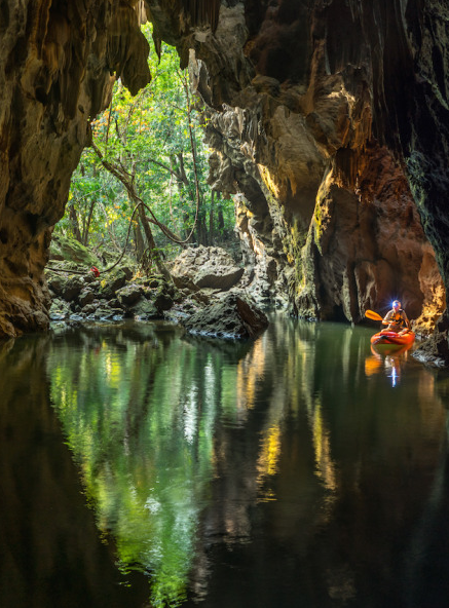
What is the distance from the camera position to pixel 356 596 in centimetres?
334

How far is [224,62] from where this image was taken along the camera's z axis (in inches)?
617

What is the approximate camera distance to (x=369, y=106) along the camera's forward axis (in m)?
15.8

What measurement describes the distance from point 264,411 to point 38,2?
305 inches

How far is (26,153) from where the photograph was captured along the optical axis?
13.2 m

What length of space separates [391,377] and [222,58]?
30.0 ft

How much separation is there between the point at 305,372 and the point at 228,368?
4.43ft

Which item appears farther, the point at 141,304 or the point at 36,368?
the point at 141,304

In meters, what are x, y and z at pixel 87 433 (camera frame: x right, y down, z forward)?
(-1.39, 1.32, 6.64)

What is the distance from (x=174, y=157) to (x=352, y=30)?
90.0 feet

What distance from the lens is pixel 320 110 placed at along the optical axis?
1695cm

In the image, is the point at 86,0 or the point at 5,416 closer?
the point at 5,416

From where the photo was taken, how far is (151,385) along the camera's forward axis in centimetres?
955

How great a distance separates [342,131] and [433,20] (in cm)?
1031

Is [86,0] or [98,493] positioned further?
[86,0]

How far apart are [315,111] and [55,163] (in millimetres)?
6823

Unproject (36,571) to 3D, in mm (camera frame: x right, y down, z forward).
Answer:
(-1020, 1452, 3543)

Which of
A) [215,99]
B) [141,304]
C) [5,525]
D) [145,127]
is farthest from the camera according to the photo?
[145,127]

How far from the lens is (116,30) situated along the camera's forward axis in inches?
540

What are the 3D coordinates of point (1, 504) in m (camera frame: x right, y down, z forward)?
(-1.56, 1.41, 4.57)

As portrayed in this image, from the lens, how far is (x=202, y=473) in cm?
544

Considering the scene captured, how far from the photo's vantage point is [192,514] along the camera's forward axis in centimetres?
449

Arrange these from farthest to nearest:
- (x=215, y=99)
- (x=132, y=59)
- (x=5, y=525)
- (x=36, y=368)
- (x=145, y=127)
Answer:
(x=145, y=127) > (x=215, y=99) > (x=132, y=59) > (x=36, y=368) > (x=5, y=525)
